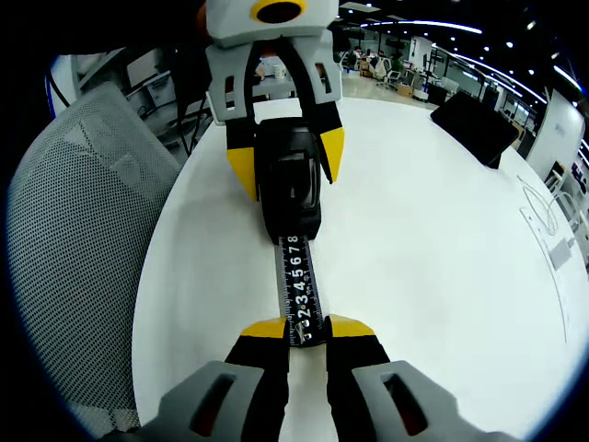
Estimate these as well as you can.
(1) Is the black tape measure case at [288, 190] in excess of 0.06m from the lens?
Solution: Yep
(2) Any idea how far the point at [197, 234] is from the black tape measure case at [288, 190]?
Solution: 0.106m
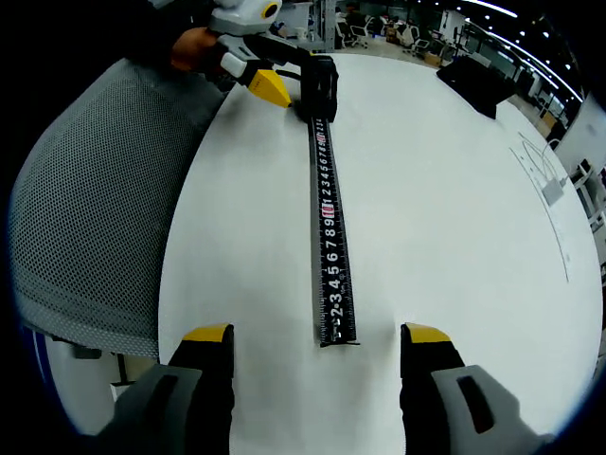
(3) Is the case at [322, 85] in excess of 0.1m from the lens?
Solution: Yep
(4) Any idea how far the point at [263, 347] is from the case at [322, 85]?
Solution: 0.264m
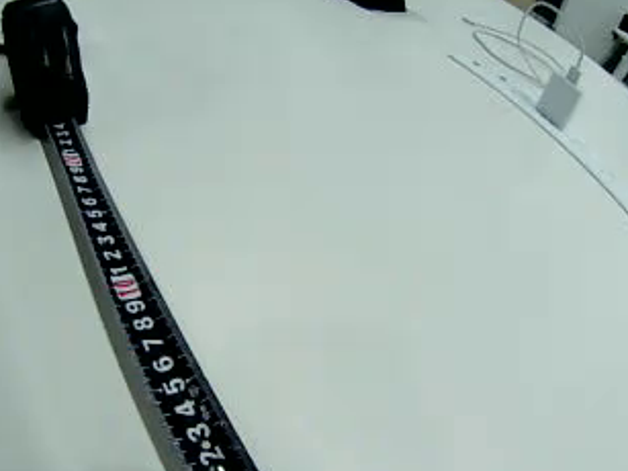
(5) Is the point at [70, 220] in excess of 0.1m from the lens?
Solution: Yep
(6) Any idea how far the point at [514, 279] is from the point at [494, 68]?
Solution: 0.346m
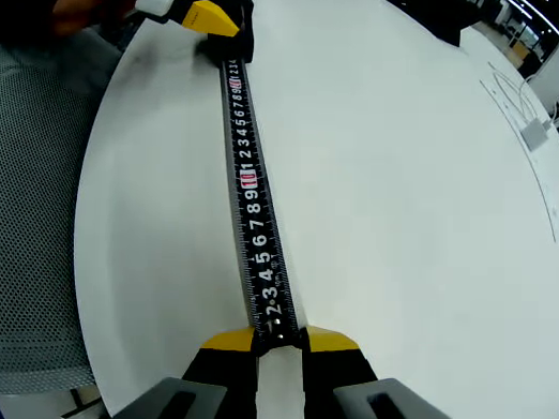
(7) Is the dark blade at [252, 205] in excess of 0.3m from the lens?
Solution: Nope
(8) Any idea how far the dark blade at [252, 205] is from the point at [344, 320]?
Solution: 0.089m
